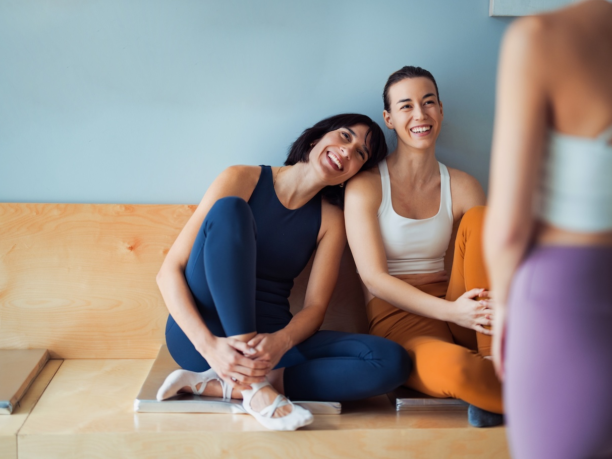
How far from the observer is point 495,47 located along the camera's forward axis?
6.69 feet

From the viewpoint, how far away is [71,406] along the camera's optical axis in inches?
63.7

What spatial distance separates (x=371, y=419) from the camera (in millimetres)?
1526

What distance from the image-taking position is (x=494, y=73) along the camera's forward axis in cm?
205

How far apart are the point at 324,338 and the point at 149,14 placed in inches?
47.2

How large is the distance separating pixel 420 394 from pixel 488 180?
87cm

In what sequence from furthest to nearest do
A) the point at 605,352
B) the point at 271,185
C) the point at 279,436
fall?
the point at 271,185 > the point at 279,436 > the point at 605,352

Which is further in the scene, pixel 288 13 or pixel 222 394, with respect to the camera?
pixel 288 13

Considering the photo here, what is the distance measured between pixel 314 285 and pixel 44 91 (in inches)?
43.5

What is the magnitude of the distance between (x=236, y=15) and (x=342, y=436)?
137 centimetres

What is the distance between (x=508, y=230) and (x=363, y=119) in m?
1.14

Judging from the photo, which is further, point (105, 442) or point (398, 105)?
point (398, 105)

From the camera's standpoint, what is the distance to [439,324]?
178 centimetres

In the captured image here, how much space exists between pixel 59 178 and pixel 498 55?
5.25ft

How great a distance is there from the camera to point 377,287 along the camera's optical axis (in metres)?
1.73

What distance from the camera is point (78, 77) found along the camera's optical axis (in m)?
1.94

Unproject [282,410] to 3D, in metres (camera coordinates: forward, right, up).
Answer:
(1.46, -0.06, -0.46)

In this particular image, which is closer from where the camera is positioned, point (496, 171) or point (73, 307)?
point (496, 171)

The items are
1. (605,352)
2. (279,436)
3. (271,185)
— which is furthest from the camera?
(271,185)

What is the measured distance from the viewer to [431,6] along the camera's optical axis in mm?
1987

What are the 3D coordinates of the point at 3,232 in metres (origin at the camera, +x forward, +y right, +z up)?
(1.94, -1.00, -0.01)

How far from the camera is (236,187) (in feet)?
5.75

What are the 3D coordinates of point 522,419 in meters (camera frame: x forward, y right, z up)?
(0.81, 0.31, -0.27)
